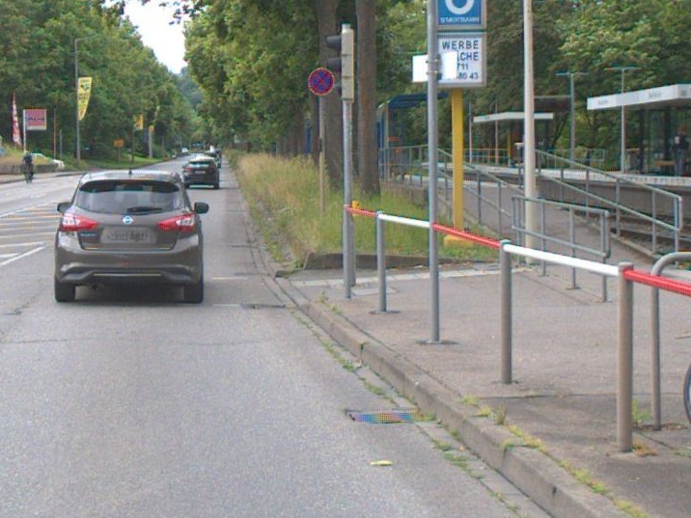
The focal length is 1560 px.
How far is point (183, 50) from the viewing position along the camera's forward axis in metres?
74.2

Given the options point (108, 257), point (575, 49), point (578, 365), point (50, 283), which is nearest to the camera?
point (578, 365)

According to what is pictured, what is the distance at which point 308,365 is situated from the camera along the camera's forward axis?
42.6 ft

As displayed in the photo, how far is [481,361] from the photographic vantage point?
12019 millimetres

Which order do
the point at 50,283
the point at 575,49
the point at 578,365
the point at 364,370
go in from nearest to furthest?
1. the point at 578,365
2. the point at 364,370
3. the point at 50,283
4. the point at 575,49

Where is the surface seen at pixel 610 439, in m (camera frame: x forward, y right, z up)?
(8.59, 1.40, -0.91)

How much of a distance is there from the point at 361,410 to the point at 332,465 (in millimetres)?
2039

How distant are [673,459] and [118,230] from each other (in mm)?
10266

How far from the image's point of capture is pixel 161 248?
17324 millimetres

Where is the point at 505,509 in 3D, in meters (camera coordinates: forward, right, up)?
(7.48, 0.73, -1.11)

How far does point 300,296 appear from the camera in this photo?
1949cm

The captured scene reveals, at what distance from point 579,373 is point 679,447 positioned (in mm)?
2812

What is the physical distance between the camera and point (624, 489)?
7.29m

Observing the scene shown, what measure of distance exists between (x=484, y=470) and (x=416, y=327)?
6.12 meters

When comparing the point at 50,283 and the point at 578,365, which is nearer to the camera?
the point at 578,365

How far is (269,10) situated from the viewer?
46.0 m

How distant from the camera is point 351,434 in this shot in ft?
31.3

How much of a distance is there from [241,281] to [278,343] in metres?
7.58

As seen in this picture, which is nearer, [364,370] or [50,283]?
[364,370]

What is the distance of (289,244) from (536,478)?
2002 centimetres

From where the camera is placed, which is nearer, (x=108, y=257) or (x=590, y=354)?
(x=590, y=354)

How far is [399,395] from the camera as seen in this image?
11.4m

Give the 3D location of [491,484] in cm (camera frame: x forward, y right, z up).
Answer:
(808, 72, -108)
